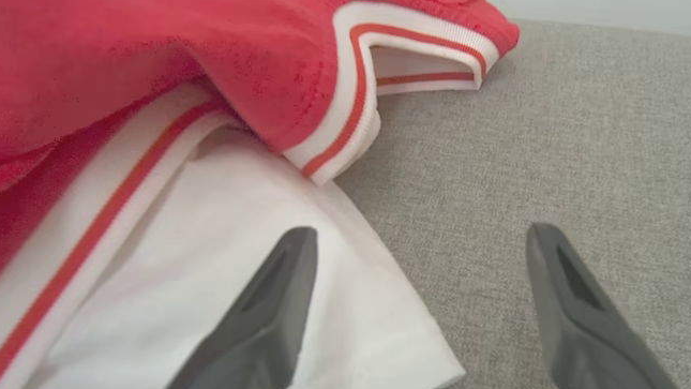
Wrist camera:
closer to camera: point (133, 247) or point (456, 259)?
point (133, 247)

closer to camera: point (123, 132) or point (84, 47)?
point (84, 47)

closer to camera: point (125, 81) or point (582, 30)?
point (125, 81)

I want to know how far point (72, 331) is from the camera.
approx. 5.1 inches

Distance between point (133, 247) and point (582, 30) please
approx. 10.0 inches

